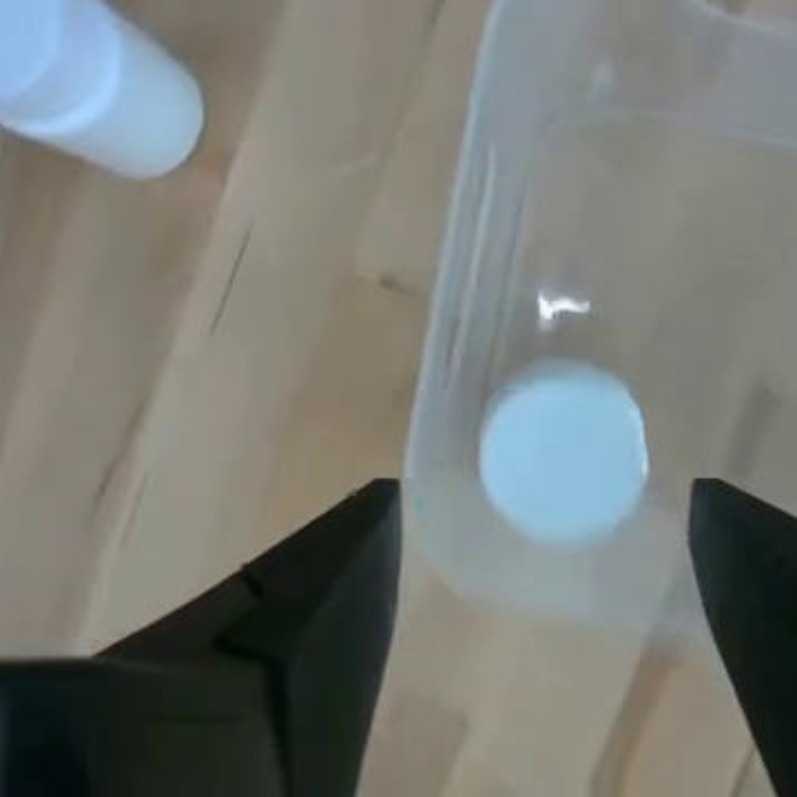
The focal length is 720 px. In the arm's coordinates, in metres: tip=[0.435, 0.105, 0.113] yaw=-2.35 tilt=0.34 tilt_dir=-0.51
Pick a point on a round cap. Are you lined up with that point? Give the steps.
Round cap: pixel (565, 463)
Spot straight below the gripper: (561, 480)
Gap right in the image ≈ 0.001 m
Gap up in the image ≈ 0.003 m
Image right, in the arm's axes = (cos(yaw), sin(yaw)) = (cos(-2.35), sin(-2.35)) = (-0.703, -0.711)
Image up, in the arm's axes = (-sin(yaw), cos(yaw)) = (0.711, -0.703)
Move = gap right × image right + gap up × image up = 0.001 × (-0.703, -0.711) + 0.003 × (0.711, -0.703) = (0.001, -0.003) m
Goal = tip + move = (0.435, 0.105) + (0.001, -0.003) = (0.436, 0.102) m
Distance to move = √(0.001² + (-0.003)²) = 0.003 m
Lined up (within 0.02 m)? 0.003 < 0.02, so yes
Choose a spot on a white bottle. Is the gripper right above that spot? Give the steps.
White bottle: pixel (47, 63)
Spot straight below the gripper: (561, 480)
Gap right in the image ≈ -0.115 m
Gap up in the image ≈ 0.091 m
Image right, in the arm's axes = (cos(yaw), sin(yaw)) = (cos(-2.35), sin(-2.35)) = (-0.703, -0.711)
Image up, in the arm's axes = (-sin(yaw), cos(yaw)) = (0.711, -0.703)
Move = gap right × image right + gap up × image up = -0.115 × (-0.703, -0.711) + 0.091 × (0.711, -0.703) = (0.146, 0.018) m
Goal = tip + move = (0.435, 0.105) + (0.146, 0.018) = (0.581, 0.123) m
Distance to move = √(0.146² + 0.018²) = 0.147 m
Lined up (within 0.02 m)? 0.147 ≥ 0.02, so no
